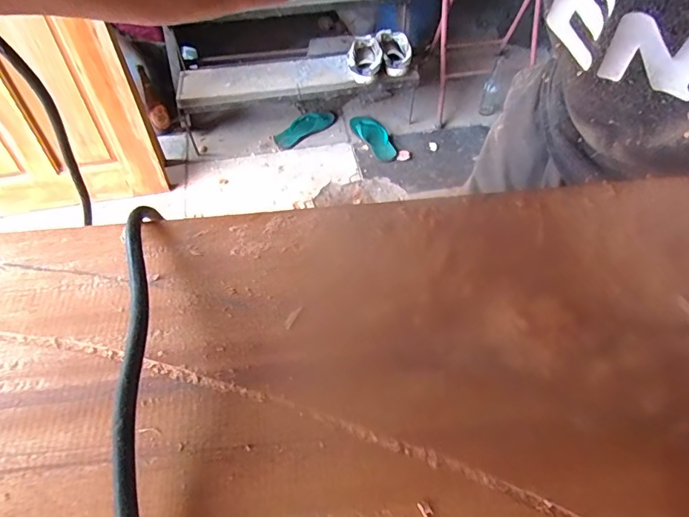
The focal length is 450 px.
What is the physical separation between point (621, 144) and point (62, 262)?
15.05 inches

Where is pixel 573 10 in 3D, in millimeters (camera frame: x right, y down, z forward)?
(139, -150, 272)

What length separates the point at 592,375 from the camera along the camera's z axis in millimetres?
203

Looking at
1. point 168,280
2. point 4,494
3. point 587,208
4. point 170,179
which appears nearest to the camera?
point 4,494

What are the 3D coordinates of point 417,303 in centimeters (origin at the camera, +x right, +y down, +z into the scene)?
(3.7, 2.3, 22.6)

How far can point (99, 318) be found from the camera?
221 mm

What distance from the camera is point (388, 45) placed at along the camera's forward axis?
5.055 feet

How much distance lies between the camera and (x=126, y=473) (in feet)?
0.545

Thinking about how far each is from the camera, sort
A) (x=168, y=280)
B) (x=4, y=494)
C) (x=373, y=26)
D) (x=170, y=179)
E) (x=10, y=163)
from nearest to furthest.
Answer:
(x=4, y=494) → (x=168, y=280) → (x=10, y=163) → (x=170, y=179) → (x=373, y=26)

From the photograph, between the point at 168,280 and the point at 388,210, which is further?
the point at 388,210

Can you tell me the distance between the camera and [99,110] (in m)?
1.318

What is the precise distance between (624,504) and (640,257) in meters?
0.129

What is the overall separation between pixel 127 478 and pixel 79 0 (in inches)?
9.70

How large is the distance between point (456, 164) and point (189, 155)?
3.199ft

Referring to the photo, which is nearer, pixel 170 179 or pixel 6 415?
pixel 6 415

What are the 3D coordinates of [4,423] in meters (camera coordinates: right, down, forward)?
(-0.148, 0.071, 0.191)

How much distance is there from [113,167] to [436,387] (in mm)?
1471

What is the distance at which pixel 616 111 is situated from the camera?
1.009ft

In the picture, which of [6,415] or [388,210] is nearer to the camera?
[6,415]

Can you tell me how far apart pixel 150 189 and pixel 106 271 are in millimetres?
1387

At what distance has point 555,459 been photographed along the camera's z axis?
7.27 inches

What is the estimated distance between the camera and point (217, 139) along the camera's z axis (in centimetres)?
167.1

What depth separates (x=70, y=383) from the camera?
7.94 inches
